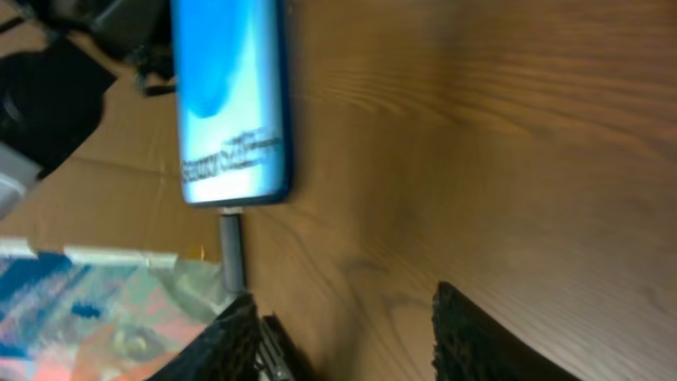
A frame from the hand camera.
The distance from the camera to the point at (622,316) is 0.224 m.
The distance from the camera to the point at (262,146) is 0.080 m.
The distance from the camera to the point at (306,347) is 0.508 m.
The distance from the camera to the point at (367,61) is 0.522 m.
The distance from the camera to the point at (423,262) is 0.365 m.
The distance from the camera to the point at (96,333) is 0.842 m.
The range from the camera to the point at (221,34) is 0.101 m.
From the point at (367,61) to the point at (96,333) it is 0.904 m.
